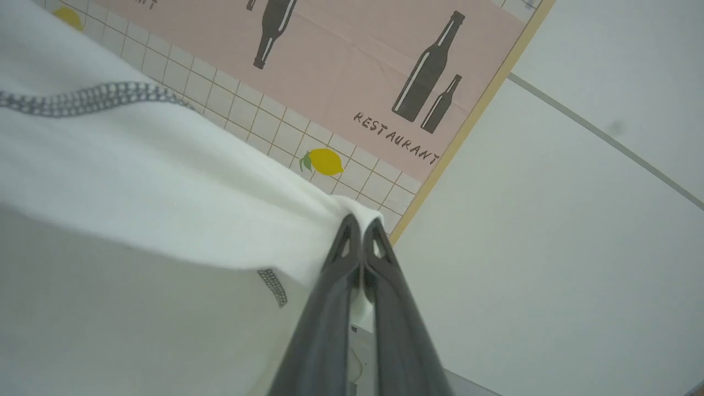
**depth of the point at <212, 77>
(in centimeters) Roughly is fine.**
Somewhere near 51cm.

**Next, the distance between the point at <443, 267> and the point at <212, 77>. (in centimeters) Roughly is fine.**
Somewhere around 71cm.

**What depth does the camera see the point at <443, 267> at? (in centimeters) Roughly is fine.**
Roughly 75cm from the viewpoint.

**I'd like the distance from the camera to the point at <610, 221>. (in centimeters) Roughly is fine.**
About 65cm from the camera.

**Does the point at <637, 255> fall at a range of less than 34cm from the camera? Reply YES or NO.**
NO.

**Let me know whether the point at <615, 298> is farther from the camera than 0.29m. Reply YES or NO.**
YES.

